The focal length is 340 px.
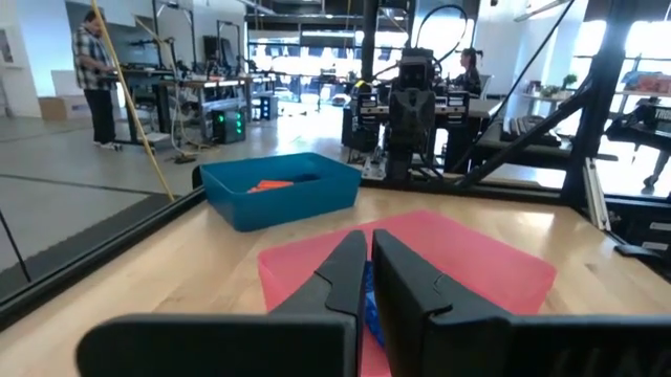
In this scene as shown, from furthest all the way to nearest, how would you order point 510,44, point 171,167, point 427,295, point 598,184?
point 510,44, point 171,167, point 598,184, point 427,295

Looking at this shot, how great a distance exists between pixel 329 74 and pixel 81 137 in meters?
3.51

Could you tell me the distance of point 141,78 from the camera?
390.3 cm

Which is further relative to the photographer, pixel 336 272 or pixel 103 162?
pixel 103 162

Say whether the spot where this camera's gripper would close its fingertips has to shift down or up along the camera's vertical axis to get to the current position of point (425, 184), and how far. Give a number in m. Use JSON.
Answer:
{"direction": "up", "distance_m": 0.034}

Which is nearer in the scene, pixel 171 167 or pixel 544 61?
pixel 171 167

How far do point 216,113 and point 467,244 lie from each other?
4750mm

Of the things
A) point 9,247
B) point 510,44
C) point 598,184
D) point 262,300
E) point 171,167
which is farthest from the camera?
point 510,44

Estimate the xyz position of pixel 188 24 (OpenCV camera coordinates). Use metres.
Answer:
(-2.087, -2.327, 4.678)

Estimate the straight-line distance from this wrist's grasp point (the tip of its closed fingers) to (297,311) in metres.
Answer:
0.05

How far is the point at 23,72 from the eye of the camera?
4.86 meters

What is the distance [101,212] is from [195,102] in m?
2.55

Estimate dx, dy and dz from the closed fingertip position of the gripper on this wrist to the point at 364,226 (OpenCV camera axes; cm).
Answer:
(2.1, 2.3, 30.4)

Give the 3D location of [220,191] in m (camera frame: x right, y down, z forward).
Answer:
(-0.186, -0.001, 0.537)

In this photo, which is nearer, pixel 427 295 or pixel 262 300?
pixel 427 295

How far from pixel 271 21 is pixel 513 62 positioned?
3.31 metres

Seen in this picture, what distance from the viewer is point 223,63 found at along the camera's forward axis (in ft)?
15.55

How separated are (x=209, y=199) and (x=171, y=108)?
4.60 meters

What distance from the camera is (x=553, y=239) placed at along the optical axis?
552 mm

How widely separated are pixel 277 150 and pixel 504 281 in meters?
4.22

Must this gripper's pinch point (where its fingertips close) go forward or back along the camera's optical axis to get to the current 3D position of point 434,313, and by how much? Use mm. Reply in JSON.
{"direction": "back", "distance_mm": 51}

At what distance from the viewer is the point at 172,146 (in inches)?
173.59

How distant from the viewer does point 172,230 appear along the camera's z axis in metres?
0.52

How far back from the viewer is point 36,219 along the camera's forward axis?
7.718 feet

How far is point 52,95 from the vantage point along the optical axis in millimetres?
5015

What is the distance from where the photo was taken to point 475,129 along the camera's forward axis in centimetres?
101.3

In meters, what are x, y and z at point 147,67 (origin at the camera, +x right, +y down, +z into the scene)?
(-2.313, -1.507, 4.074)
